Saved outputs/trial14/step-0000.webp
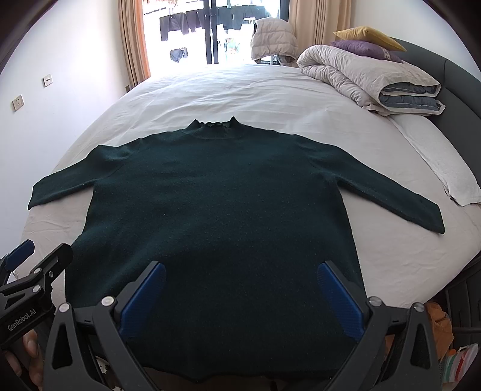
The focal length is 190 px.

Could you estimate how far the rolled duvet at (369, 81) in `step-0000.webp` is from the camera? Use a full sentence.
The rolled duvet at (369, 81) in `step-0000.webp` has a depth from the camera of 0.570 m.
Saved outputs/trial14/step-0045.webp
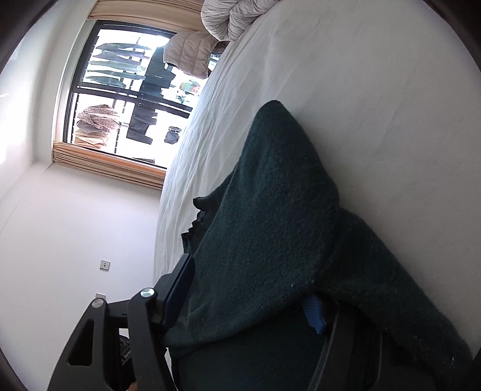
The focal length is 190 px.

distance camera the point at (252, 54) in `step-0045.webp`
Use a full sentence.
Looking through the camera, the point at (252, 54) in `step-0045.webp` is about 0.327 m away.
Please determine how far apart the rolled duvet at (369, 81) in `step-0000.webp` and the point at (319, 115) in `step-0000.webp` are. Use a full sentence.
Between the rolled duvet at (369, 81) in `step-0000.webp` and the point at (319, 115) in `step-0000.webp`, the distance is 0.457 m.
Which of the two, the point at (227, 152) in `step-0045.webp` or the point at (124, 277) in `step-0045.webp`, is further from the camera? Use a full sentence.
Out of the point at (227, 152) in `step-0045.webp` and the point at (124, 277) in `step-0045.webp`, the one further from the camera is the point at (124, 277) in `step-0045.webp`.
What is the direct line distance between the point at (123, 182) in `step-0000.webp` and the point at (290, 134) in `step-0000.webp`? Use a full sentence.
The vector from the point at (123, 182) in `step-0000.webp` to the point at (290, 134) in `step-0000.webp` has a length of 0.412 m.
